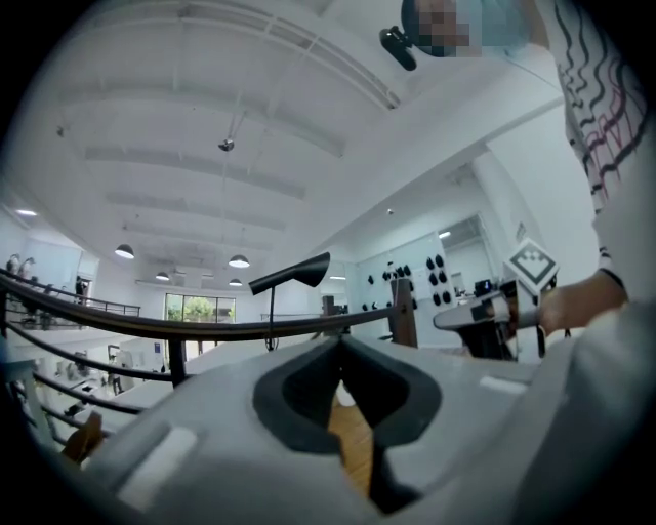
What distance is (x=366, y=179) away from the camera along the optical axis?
6.659 ft

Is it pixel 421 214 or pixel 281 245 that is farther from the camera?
pixel 281 245

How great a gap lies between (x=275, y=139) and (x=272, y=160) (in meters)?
0.519

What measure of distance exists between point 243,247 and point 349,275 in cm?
411.5

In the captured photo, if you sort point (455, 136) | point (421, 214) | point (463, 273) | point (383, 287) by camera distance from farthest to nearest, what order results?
1. point (463, 273)
2. point (383, 287)
3. point (421, 214)
4. point (455, 136)

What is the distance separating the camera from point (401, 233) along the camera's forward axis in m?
3.943

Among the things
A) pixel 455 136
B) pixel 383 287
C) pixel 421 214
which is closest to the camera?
pixel 455 136

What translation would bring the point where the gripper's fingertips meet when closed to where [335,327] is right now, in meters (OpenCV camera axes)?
(-0.009, 0.361, 0.793)

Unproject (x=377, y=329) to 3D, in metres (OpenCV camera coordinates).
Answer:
(1.197, 1.993, 4.131)

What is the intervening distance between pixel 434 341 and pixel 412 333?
231.4 cm

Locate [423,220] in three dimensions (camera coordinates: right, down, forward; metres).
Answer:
(2.149, -0.959, 3.434)

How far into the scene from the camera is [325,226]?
2792 millimetres

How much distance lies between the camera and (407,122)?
1.489m

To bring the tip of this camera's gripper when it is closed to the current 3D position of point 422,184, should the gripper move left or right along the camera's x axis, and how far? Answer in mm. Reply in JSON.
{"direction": "right", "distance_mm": 962}

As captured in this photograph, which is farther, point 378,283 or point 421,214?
point 378,283

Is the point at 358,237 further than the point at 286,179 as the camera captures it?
Yes

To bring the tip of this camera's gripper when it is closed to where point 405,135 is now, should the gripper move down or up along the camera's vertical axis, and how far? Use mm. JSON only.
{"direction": "up", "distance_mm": 1600}

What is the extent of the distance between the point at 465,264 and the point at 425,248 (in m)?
3.480

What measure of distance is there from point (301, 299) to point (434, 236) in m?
3.711

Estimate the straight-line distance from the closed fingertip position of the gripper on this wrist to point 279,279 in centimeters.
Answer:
46.0

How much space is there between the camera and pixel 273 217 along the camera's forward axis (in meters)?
4.505

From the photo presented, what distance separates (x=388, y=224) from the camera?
4.258 meters

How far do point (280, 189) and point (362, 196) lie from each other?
2.355 meters

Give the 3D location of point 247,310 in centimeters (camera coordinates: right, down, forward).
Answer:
(-443.2, 252.0, 696.4)

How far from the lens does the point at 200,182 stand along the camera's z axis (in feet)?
8.845

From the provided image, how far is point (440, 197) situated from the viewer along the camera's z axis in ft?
10.169

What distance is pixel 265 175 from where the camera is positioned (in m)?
3.126
